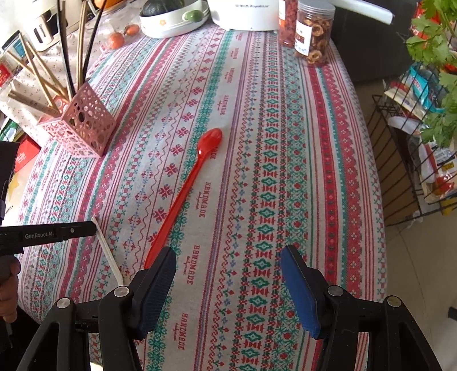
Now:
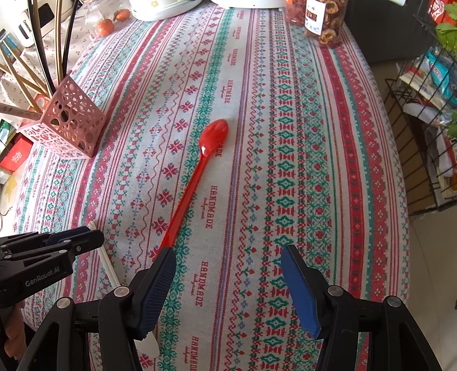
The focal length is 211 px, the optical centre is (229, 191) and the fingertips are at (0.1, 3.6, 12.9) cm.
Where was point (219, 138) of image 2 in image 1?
[214, 143]
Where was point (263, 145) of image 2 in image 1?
[251, 150]
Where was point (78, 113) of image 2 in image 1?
[93, 116]
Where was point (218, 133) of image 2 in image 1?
[213, 140]
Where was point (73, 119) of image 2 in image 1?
[88, 121]
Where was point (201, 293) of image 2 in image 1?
[192, 273]
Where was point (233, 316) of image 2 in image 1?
[219, 293]
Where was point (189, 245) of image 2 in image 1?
[184, 231]
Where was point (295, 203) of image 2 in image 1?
[276, 197]
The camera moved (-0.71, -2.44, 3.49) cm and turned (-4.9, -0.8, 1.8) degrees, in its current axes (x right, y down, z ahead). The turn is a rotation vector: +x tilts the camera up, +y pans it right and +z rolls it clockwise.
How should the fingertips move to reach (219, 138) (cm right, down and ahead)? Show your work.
In image 1: (214, 143)
Lens distortion: small
Without the rotation = (214, 143) rotated by (4.9, 0.8, -1.8) degrees = (215, 124)
Shift in y = 124 - 138 = -14 px
Pixels from centre = 124 - 191 = -67 px
Depth = (focal length · move down - pixels from centre · move ahead) / shift = (211 · (-2.44) - (-67) · 3.49) / (-14) = (-514.84 - (-233.83)) / (-14) = -281.01 / (-14) = 20.1 cm
Right of the camera ≈ -1.0 cm
Down from the camera ≈ -5.2 cm
Offset = (right, down, depth) - fingertips = (-1.0, -5.2, 20.1) - (0.1, 3.6, 12.9) = (-1.1, -8.8, 7.2) cm
Is that point where the fingertips would close? no
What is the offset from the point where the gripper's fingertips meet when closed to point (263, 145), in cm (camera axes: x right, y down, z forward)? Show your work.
In image 1: (251, 150)
Lens distortion: small
Without the rotation = (251, 150) rotated by (4.9, 0.8, -1.8) degrees = (253, 130)
Shift in y = 130 - 145 = -15 px
Pixels from centre = 130 - 191 = -61 px
Depth = (focal length · move down - pixels from centre · move ahead) / shift = (211 · (-2.44) - (-61) · 3.49) / (-15) = (-514.84 - (-212.89)) / (-15) = -301.95 / (-15) = 20.1 cm
Right of the camera ≈ 3.4 cm
Down from the camera ≈ -4.6 cm
Offset = (right, down, depth) - fingertips = (3.4, -4.6, 20.1) - (0.1, 3.6, 12.9) = (3.3, -8.2, 7.2) cm
Is that point where the fingertips would close? no
